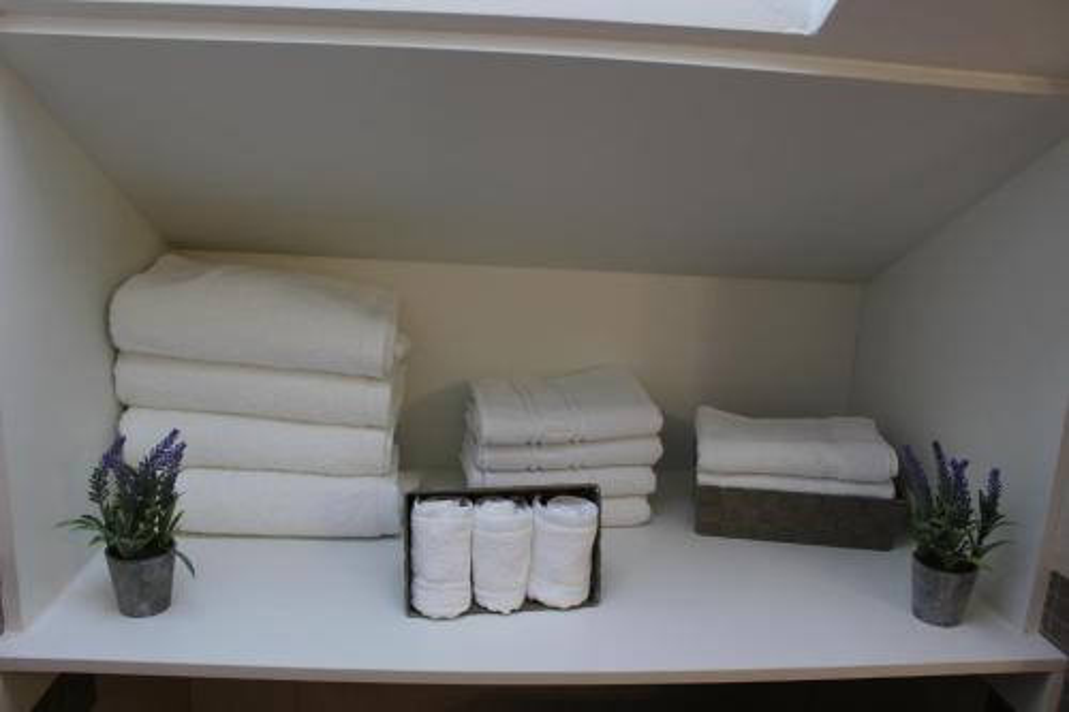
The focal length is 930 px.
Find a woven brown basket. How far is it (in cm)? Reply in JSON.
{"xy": [800, 518], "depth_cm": 120.4}
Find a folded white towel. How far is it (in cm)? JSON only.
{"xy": [255, 317], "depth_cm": 113.0}
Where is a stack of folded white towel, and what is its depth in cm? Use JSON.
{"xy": [266, 396], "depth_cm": 114.4}
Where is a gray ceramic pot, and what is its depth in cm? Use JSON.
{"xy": [941, 593], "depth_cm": 102.3}
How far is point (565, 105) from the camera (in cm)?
95.8
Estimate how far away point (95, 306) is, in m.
1.089
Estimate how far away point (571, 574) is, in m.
1.039
